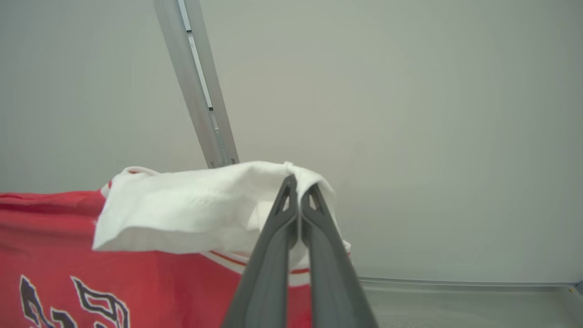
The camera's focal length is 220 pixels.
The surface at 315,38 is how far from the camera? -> 38.2 centimeters
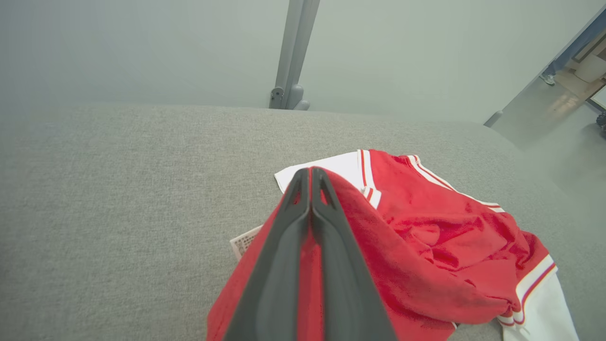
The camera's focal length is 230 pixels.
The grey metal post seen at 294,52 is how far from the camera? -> 60.5 centimeters
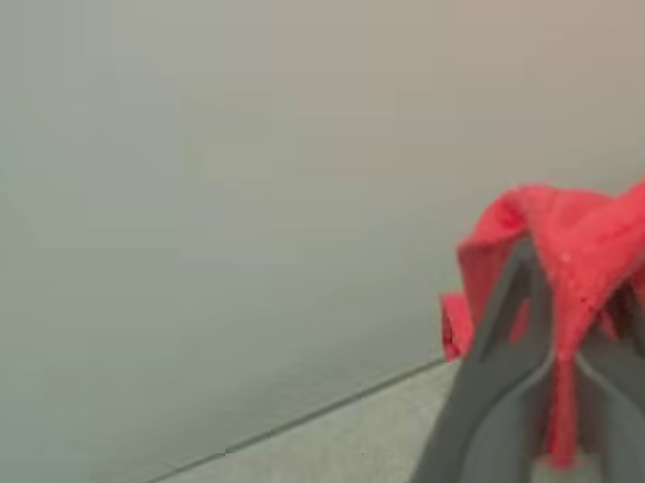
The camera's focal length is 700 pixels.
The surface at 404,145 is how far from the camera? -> 45.5 centimeters
